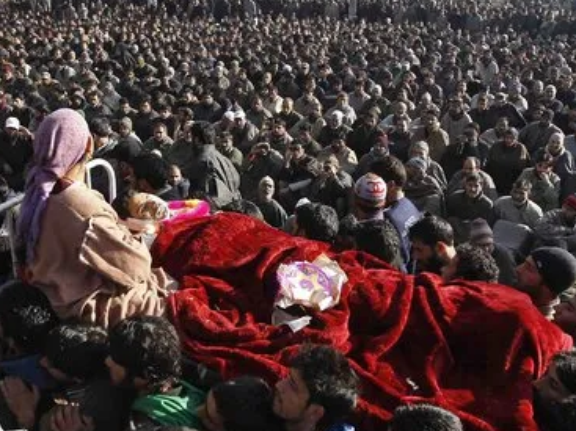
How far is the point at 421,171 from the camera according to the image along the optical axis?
6202 mm

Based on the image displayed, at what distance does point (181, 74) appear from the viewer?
476 inches

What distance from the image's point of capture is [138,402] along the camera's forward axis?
232 cm

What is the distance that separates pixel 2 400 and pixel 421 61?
40.5 feet

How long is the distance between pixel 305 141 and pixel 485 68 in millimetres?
7187

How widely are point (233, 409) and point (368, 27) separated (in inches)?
712

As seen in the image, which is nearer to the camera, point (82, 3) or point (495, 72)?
point (495, 72)

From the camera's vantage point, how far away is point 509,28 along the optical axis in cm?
2030

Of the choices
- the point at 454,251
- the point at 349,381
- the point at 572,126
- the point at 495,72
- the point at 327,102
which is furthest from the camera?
the point at 495,72

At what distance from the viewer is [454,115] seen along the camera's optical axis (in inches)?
357

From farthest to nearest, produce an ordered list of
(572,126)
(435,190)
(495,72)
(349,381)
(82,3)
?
(82,3)
(495,72)
(572,126)
(435,190)
(349,381)

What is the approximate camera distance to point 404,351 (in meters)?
2.64

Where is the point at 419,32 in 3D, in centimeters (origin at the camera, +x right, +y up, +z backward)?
(344, 480, -1785)

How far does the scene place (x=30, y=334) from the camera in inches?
98.2

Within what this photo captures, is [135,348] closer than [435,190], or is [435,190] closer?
[135,348]

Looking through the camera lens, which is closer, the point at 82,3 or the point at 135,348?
the point at 135,348

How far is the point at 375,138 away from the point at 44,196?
567cm

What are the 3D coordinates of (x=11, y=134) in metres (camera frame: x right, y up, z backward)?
(-2.82, 0.83, -6.92)

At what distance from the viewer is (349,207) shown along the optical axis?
19.2ft

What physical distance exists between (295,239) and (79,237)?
3.52 ft

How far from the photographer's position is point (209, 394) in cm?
228

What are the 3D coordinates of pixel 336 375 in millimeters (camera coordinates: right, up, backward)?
(150, -496, -2163)

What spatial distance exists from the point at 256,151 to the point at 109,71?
6050mm
